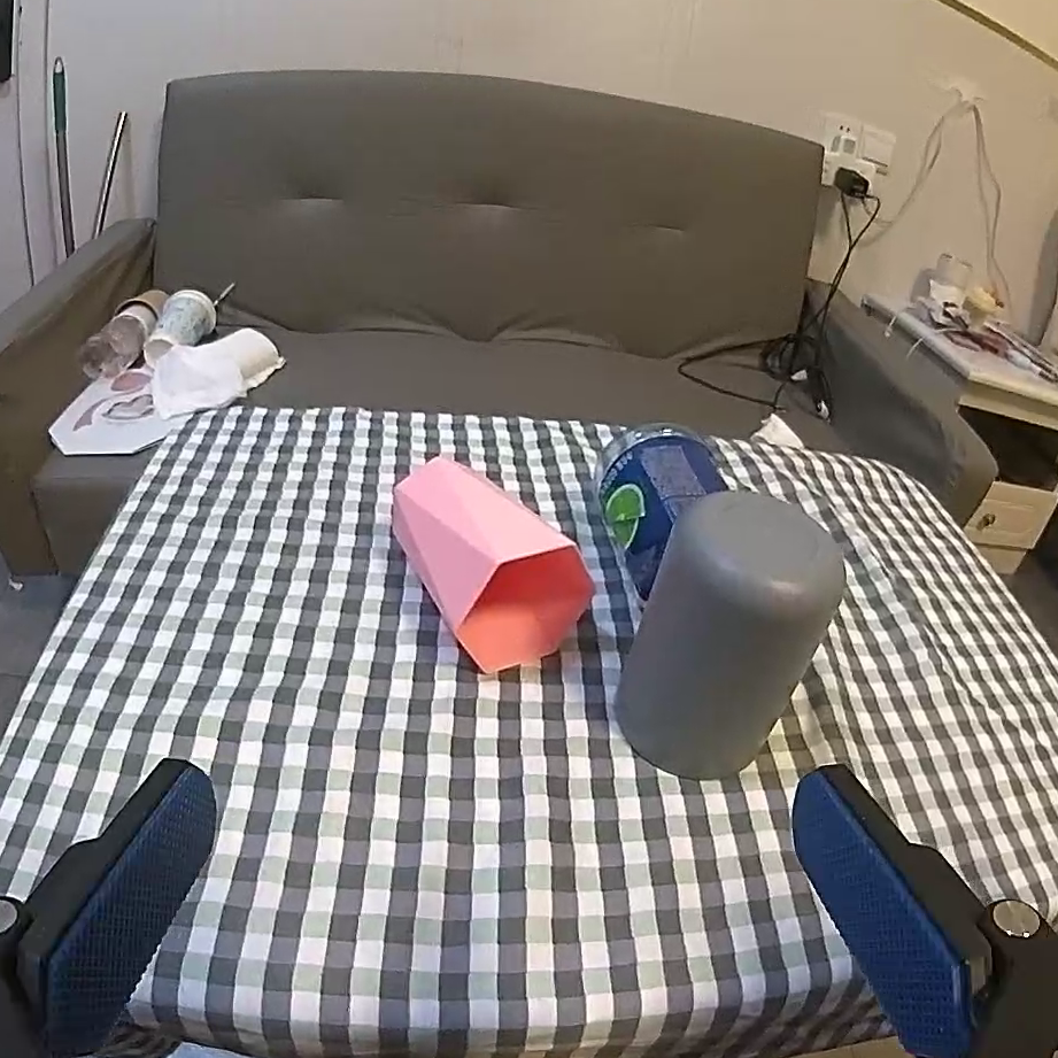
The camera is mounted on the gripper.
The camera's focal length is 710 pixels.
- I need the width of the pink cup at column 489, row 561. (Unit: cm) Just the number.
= 5.9
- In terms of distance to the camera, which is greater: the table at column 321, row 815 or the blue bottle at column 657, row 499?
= blue bottle
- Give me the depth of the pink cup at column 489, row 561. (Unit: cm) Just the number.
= 27.9
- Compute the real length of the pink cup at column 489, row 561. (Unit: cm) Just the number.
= 10.9
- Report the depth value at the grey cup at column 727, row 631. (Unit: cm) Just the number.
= 23.2
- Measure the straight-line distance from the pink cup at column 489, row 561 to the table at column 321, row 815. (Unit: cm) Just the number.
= 11.7
